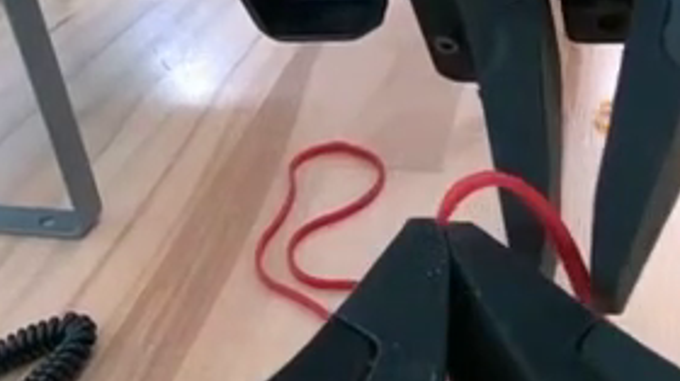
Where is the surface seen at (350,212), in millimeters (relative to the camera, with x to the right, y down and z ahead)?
(4, 8, 300)

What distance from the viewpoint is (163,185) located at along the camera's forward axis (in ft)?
1.084

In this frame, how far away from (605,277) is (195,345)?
0.165 meters

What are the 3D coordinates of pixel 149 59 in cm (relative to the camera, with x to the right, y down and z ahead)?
(-10.4, -7.2, 43.1)

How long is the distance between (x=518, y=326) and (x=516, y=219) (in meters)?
0.055

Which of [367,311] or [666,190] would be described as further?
[666,190]

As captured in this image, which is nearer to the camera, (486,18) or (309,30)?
(486,18)

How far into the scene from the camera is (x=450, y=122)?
0.344 m

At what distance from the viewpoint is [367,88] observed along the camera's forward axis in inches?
14.84

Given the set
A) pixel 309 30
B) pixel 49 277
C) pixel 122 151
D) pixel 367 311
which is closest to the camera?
pixel 367 311

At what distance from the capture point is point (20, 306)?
0.914 ft

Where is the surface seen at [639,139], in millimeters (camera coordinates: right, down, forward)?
(47, -8, 121)

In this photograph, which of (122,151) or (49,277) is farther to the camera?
(122,151)

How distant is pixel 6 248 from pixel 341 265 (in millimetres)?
131

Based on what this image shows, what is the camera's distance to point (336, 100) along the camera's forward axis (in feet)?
1.219

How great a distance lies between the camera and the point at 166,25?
466 millimetres

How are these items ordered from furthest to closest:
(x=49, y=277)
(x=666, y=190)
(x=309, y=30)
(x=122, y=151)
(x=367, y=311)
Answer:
(x=122, y=151), (x=49, y=277), (x=309, y=30), (x=666, y=190), (x=367, y=311)

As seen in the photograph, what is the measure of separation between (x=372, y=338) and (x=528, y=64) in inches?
3.03

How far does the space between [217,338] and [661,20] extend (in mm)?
176

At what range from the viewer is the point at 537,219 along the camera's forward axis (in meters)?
0.123

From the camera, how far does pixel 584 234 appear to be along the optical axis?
0.275 m

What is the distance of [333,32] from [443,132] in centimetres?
13.9

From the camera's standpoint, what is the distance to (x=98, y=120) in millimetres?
382
